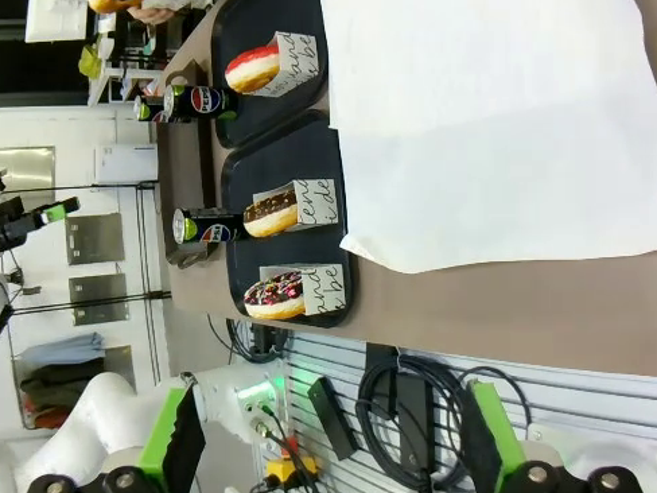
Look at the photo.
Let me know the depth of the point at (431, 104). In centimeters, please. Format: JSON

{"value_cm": 40.7}

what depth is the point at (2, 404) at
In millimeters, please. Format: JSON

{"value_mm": 2745}

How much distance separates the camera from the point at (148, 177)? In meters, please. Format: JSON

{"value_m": 3.163}

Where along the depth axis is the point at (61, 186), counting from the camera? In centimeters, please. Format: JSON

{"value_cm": 303.1}

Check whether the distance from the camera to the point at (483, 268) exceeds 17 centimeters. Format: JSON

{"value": true}

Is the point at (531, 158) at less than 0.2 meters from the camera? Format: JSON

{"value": false}

